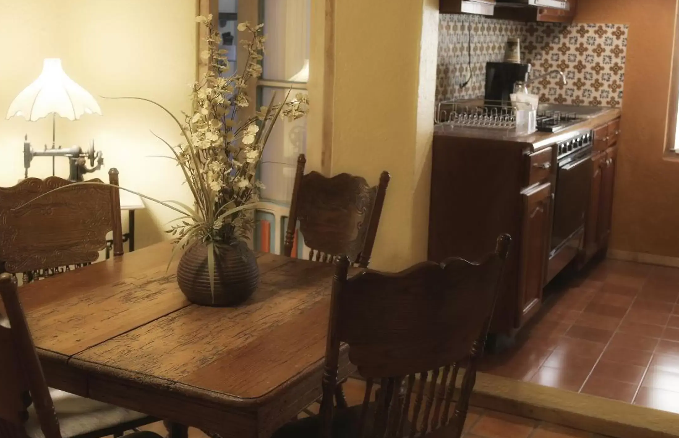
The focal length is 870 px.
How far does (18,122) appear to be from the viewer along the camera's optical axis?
170 inches

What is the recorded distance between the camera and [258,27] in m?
2.21

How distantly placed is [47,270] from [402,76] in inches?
67.7

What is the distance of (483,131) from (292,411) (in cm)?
240

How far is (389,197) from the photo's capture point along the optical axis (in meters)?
3.91

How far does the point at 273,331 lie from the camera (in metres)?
2.23

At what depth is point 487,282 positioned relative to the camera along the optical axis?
199 cm

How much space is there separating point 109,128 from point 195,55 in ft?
2.03

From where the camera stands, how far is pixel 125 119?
4.47 meters

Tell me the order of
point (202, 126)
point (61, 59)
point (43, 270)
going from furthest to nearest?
point (61, 59), point (43, 270), point (202, 126)

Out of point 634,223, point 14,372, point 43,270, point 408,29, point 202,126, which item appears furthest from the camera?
point 634,223

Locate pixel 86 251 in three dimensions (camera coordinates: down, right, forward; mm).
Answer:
(107, -841, 2901)

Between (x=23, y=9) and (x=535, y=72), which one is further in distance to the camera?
(x=535, y=72)

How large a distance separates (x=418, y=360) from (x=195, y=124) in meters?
0.86

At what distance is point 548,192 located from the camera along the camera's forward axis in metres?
4.15

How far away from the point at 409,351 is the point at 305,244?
142 cm

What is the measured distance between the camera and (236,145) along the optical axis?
2360 mm

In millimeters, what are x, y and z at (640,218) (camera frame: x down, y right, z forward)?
(-2, 2063, 5887)

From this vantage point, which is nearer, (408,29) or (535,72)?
(408,29)

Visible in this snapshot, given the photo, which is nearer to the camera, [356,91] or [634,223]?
[356,91]

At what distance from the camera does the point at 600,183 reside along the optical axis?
5445mm

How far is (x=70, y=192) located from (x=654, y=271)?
162 inches

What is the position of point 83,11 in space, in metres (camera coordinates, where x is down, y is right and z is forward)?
(-1.06, -1.30, 4.41)
